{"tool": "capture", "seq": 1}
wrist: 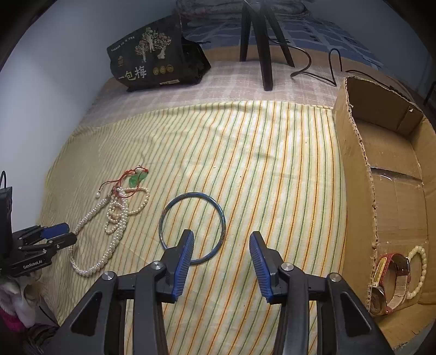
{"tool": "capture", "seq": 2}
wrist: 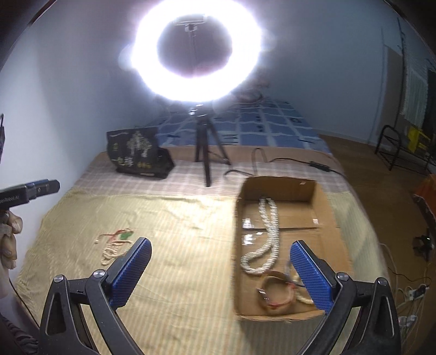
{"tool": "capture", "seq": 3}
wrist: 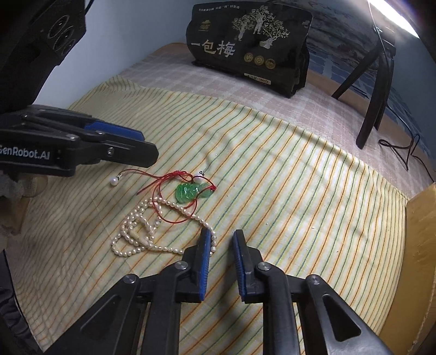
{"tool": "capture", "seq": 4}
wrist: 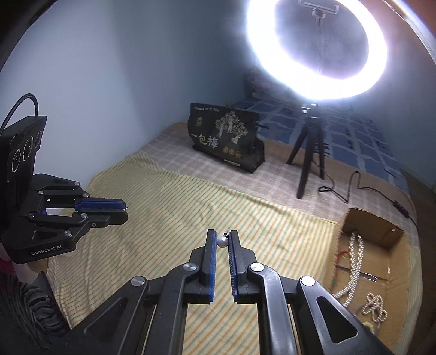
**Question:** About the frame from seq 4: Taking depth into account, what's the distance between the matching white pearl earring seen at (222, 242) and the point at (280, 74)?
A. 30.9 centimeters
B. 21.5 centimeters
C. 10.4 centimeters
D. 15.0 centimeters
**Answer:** A

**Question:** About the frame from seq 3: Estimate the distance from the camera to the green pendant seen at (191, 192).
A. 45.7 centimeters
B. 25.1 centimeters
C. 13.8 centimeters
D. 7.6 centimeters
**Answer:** C

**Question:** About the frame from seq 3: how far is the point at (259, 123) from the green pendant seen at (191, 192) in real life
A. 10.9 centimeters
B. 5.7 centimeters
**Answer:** A

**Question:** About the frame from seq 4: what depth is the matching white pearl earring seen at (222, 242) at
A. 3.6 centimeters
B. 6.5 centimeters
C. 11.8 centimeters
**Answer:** C

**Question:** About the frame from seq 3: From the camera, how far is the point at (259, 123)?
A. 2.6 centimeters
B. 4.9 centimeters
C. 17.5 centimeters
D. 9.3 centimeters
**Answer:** C

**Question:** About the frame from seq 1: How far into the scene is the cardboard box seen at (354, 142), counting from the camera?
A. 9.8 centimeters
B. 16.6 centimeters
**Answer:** A

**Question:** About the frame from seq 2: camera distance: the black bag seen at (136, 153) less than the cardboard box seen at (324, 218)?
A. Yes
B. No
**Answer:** B

